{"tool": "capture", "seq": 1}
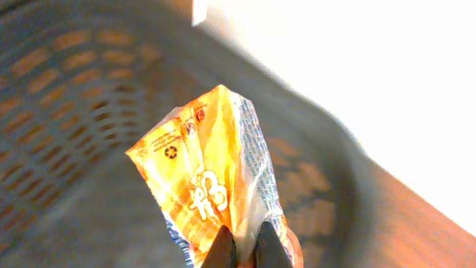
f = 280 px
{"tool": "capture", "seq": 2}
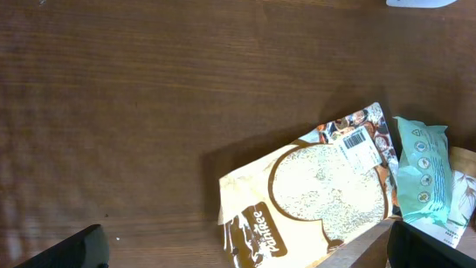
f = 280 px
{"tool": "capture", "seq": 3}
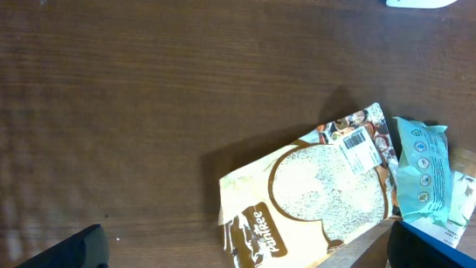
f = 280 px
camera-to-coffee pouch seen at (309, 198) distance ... 320 millimetres
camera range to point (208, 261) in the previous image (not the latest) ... 328 millimetres
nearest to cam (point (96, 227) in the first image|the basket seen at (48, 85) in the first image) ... The basket seen at (48, 85) in the first image
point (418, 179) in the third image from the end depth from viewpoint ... 520 millimetres
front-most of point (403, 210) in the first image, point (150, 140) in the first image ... Point (150, 140) in the first image
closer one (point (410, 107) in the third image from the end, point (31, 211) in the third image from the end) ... Point (31, 211) in the third image from the end
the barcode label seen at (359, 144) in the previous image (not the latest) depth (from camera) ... 326 millimetres
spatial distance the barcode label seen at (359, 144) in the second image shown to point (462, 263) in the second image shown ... 276 millimetres
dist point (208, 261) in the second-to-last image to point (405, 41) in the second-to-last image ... 361 millimetres
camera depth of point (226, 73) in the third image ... 323 millimetres
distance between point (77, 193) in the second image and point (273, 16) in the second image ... 294 millimetres
